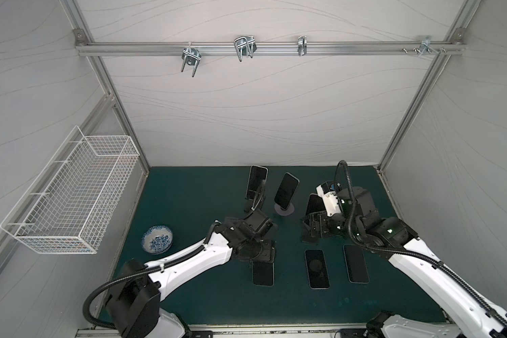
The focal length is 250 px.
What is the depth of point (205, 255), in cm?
51.6
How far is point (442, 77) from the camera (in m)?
0.90
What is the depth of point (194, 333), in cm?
76.8
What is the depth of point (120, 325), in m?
0.43
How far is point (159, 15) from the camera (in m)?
0.78
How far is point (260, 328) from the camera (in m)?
0.79
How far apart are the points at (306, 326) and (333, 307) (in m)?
0.11
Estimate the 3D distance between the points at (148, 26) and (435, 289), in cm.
102.9
